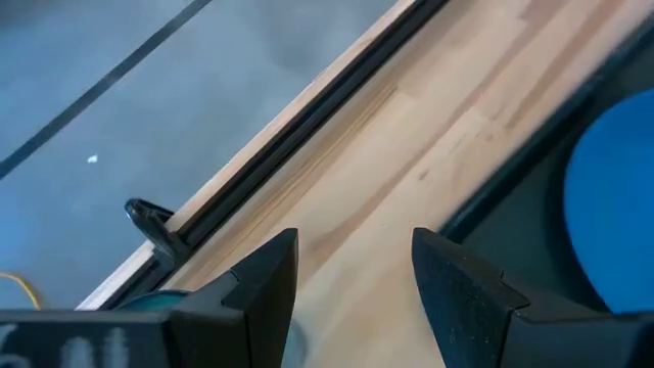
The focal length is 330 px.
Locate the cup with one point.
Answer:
(154, 303)

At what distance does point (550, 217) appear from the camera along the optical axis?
28.0 cm

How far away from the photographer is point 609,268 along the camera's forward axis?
0.811ft

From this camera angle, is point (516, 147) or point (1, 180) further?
point (1, 180)

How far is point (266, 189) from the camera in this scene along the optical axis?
1.055 ft

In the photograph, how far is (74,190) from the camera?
4.626ft

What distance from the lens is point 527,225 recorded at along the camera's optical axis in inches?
11.02

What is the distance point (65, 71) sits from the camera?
5.412 ft

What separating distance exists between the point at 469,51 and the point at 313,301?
11.54 inches

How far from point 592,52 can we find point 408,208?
24.4cm

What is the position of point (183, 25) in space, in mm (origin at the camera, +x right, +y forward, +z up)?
(-731, 1644, 811)

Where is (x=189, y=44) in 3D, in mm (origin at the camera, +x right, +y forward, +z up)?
(-679, 1596, 692)

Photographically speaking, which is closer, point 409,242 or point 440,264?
point 440,264

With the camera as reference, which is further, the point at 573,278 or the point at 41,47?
the point at 41,47

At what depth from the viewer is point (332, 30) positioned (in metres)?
1.507

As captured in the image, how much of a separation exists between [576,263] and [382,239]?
6.18 inches

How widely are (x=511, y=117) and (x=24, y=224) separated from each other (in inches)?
72.00

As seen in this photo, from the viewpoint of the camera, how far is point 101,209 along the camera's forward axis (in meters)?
1.365
